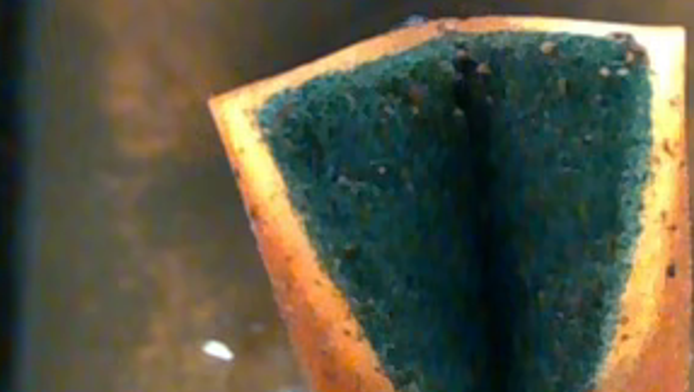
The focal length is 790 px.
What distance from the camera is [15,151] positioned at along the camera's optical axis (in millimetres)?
176

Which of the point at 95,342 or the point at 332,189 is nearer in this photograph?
the point at 332,189

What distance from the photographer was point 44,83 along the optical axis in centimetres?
17.9

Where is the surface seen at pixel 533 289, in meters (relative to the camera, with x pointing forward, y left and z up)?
(0.091, -0.022, -0.011)

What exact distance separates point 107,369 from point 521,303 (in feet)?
0.369

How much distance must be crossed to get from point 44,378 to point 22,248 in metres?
0.027

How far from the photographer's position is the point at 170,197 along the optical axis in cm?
17.6

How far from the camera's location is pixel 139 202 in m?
0.177

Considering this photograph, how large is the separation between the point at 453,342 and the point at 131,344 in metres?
0.102

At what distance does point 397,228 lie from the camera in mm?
95

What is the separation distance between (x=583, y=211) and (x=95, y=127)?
0.120 m

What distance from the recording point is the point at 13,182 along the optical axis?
17.5 cm

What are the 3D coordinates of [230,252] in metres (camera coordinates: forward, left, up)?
(0.174, 0.023, -0.012)

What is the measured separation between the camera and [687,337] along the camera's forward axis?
6.35 inches

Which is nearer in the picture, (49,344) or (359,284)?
(359,284)

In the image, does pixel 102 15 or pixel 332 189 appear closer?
pixel 332 189

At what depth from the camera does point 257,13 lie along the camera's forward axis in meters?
0.175

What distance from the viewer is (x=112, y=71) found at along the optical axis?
0.178 meters

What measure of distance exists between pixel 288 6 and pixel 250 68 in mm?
16

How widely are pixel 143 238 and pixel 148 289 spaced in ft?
0.035

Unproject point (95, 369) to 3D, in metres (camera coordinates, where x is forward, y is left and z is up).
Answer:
(0.177, 0.051, -0.036)
